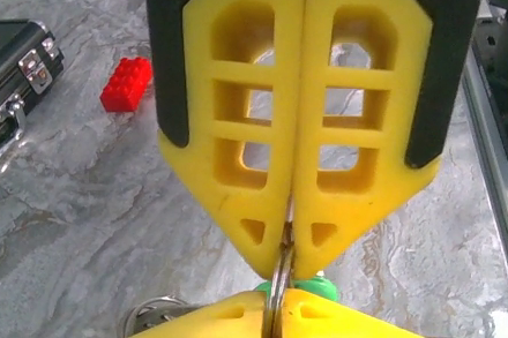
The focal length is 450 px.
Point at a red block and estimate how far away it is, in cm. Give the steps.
Location: (125, 89)
Opposite edges: (113, 112), (139, 58)
Size in the image = √((139 − 113)² + (112 − 58)²) = 60 px
Actual size ≈ 6.4 cm
Depth = focal length × actual size / size in the image = 450 × 6.4 / 60 = 48.0 cm
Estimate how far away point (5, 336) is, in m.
0.300
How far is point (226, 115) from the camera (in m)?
0.082
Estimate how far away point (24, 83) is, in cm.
44.6
